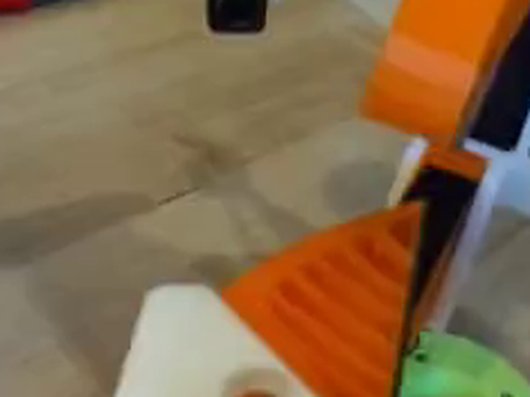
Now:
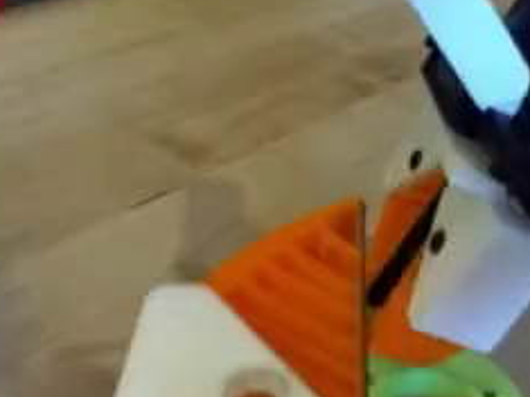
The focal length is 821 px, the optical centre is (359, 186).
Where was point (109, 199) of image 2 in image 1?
[131, 198]
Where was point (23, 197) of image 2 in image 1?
[47, 194]
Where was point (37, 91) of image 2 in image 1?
[62, 90]
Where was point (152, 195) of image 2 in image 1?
[173, 194]
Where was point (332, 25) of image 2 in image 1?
[354, 28]
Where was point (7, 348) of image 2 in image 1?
[30, 343]
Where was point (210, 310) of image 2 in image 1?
on the gripper
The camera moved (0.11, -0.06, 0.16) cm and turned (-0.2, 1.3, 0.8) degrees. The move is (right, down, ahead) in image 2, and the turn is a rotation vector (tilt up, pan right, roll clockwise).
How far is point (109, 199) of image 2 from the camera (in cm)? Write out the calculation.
In image 1: (131, 198)
Lens distortion: small
Corrected for the turn = (131, 198) rotated by (0.2, -1.3, -0.8) degrees = (111, 199)
Shift in x = 111 - 109 = 2 px, too small to triangulate
Depth by eye ≈ 42.7 cm
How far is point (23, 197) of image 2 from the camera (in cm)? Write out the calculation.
In image 1: (47, 194)
Lens distortion: small
Corrected for the turn = (47, 194) rotated by (0.2, -1.3, -0.8) degrees = (26, 196)
Shift in x = 26 - 23 = 3 px, too small to triangulate
Depth by eye ≈ 41.6 cm
